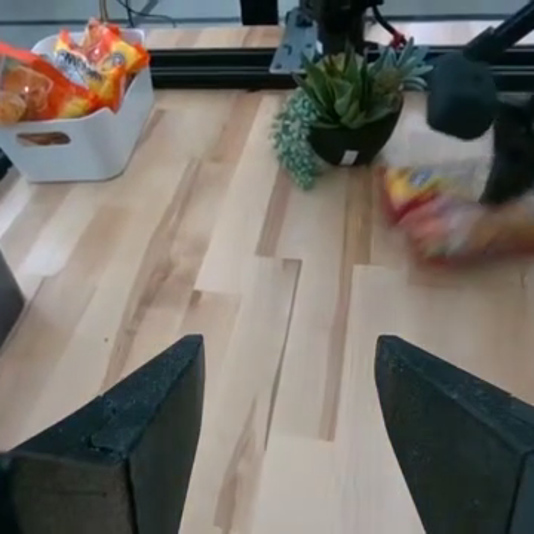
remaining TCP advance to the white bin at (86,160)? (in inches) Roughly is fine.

Roughly 16 in.

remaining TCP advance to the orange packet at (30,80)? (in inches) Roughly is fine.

Roughly 15 in.

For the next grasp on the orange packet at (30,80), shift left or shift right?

Left.

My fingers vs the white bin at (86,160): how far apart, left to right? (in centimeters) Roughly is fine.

Left: 18 cm.

